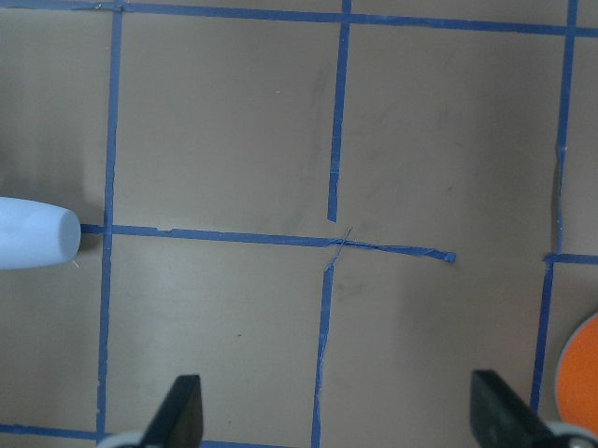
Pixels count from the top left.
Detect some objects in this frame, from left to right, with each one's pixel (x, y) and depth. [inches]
1. light blue plastic bottle: [33, 233], 16.3 in
2. orange round plate: [576, 375], 18.1 in

